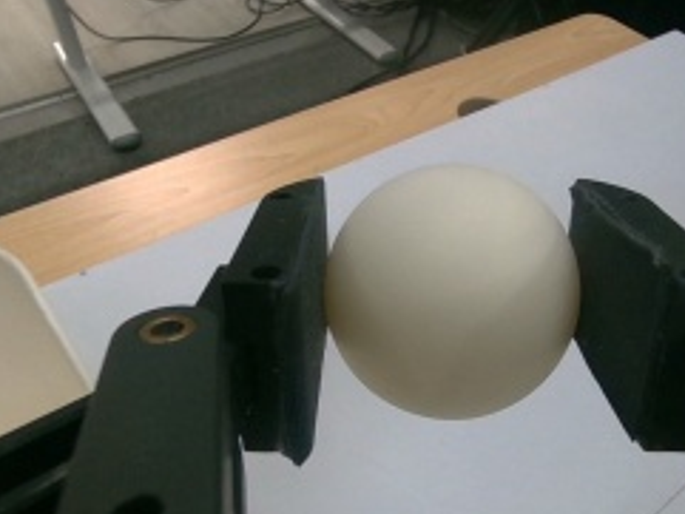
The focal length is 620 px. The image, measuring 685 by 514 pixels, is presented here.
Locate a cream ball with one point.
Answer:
(453,288)

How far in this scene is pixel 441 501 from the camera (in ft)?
0.926

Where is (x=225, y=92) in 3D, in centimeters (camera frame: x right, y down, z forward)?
(-32.8, -47.2, 184.0)

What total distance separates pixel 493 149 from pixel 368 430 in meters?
0.261

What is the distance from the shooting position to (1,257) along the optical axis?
7.47 inches

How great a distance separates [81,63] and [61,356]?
1796mm

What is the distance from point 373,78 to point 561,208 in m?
1.558

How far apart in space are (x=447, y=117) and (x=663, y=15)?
110.9 centimetres

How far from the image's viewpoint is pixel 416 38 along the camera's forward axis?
206.5 cm

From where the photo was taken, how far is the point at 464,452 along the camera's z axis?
0.980 feet

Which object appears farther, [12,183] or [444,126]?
[12,183]

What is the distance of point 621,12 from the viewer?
4.767 ft

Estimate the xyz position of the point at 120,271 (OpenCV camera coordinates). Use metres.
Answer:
(-0.133, 0.009, 0.389)

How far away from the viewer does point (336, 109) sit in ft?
1.814

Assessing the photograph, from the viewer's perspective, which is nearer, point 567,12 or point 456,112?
point 456,112

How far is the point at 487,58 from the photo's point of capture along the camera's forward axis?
2.020 feet

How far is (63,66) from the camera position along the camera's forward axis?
1.857 m

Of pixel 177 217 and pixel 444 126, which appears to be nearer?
pixel 177 217
